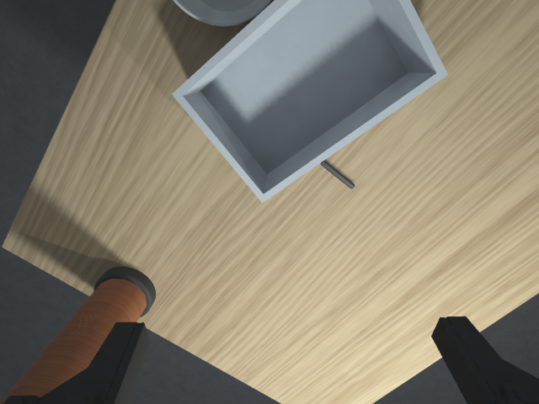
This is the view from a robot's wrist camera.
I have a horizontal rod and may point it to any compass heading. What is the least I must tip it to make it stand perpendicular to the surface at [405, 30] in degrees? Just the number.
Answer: 0
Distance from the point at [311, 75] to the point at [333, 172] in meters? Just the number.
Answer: 0.119
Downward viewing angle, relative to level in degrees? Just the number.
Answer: 66
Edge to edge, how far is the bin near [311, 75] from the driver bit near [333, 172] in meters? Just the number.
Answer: 0.020
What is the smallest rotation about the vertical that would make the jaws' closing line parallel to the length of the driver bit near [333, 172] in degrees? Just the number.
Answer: 38
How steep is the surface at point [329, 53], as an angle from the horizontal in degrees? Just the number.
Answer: 0
